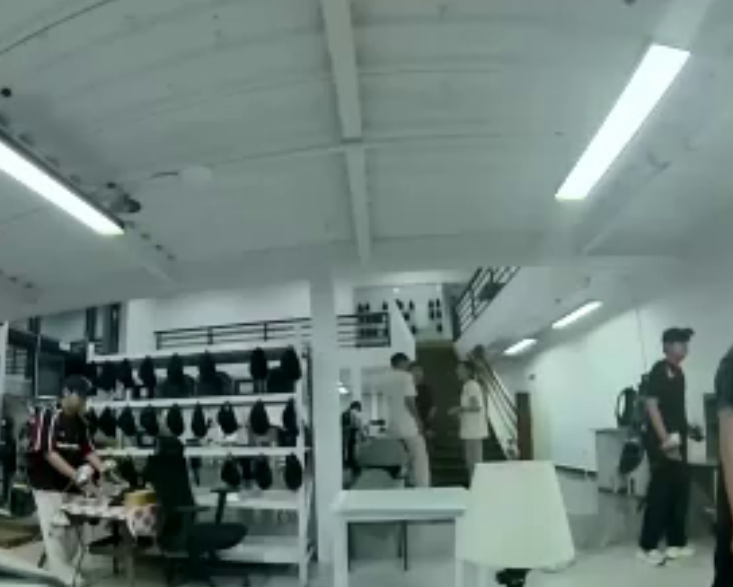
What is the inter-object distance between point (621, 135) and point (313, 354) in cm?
280.7

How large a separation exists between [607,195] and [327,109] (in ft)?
8.16

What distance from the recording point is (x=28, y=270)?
3.58m

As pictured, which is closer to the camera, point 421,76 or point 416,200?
point 421,76

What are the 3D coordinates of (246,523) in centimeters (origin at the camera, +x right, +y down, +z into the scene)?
(-98.2, 191.7, 292.4)

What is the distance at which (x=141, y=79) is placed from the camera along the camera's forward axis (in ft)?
6.34

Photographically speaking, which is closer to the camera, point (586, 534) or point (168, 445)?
point (168, 445)

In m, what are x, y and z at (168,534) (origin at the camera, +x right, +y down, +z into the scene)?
(-1.367, 1.649, 2.265)

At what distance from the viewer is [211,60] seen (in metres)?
1.93

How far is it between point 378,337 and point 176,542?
11.268 feet

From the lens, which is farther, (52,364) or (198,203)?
(52,364)

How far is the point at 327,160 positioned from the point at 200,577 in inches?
125.13

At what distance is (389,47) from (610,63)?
1198mm

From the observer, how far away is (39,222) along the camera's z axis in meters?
2.87

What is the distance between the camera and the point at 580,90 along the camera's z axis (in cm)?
227.9

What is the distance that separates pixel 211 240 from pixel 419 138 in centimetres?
213.2

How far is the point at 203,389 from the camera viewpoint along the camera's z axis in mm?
3149

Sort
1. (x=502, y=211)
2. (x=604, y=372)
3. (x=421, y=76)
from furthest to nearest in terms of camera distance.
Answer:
(x=604, y=372) > (x=502, y=211) > (x=421, y=76)

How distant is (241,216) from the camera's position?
3421 millimetres

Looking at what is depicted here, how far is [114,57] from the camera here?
5.758 ft

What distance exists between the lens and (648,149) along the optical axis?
270.8 centimetres

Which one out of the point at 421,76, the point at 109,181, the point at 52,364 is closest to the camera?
the point at 421,76

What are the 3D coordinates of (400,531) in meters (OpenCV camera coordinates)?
(0.364, 2.119, 3.262)
